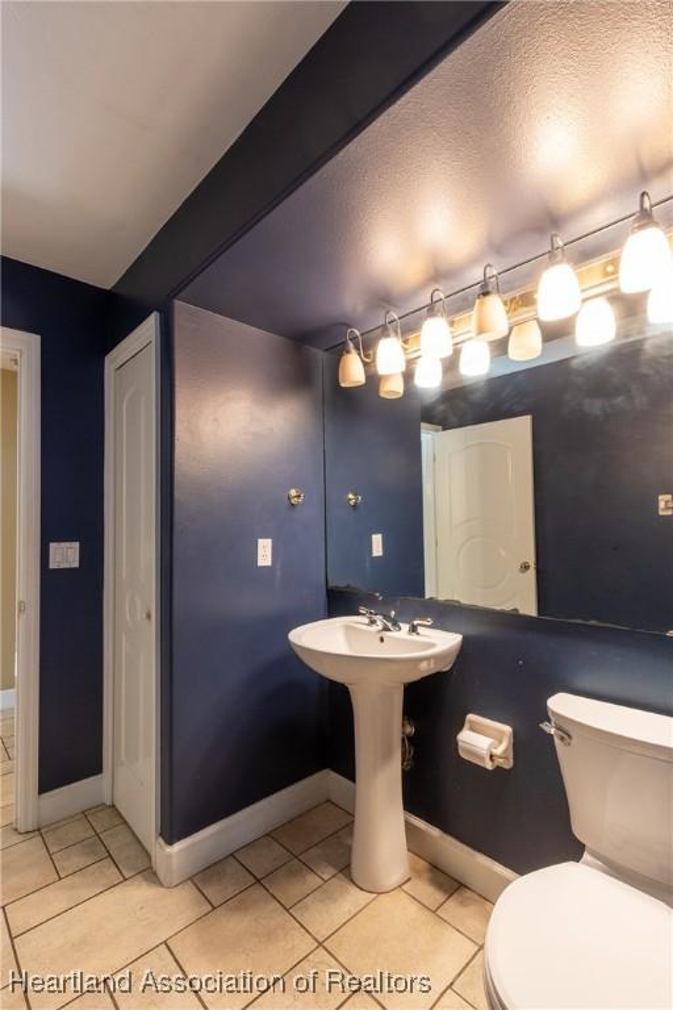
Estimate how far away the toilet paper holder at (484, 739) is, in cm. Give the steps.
Edge pixels: (456, 742), (513, 742)
Actual size ≈ 18.5 cm
Size in pixels = 513 - 456 = 57 px
Focal length ≈ 450 px
Depth = focal length × actual size / size in pixels = 450 × 18.5 / 57 = 146.1 cm
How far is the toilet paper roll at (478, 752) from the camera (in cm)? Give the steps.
Edge pixels: (464, 728), (493, 769)
Actual size ≈ 16.3 cm
Size in pixels = √((493 - 464)² + (769 - 728)²) = 50 px
Depth = focal length × actual size / size in pixels = 450 × 16.3 / 50 = 146.7 cm
